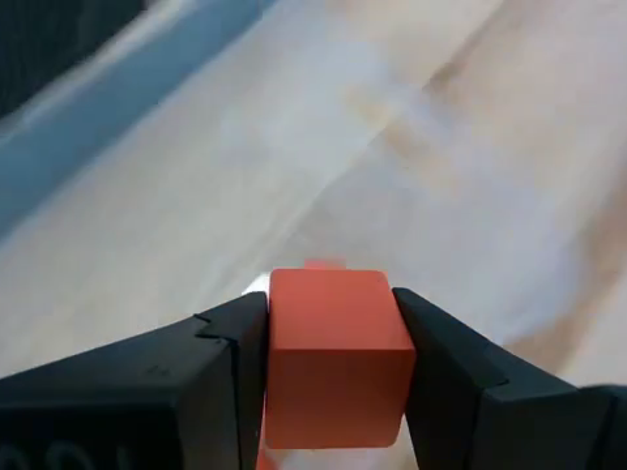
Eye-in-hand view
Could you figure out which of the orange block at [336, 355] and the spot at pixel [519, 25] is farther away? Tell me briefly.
The spot at pixel [519, 25] is deeper.
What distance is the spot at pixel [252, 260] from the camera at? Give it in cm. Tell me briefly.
That's 20.5 cm.
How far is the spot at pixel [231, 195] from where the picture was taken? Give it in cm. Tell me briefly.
That's 21.5 cm.
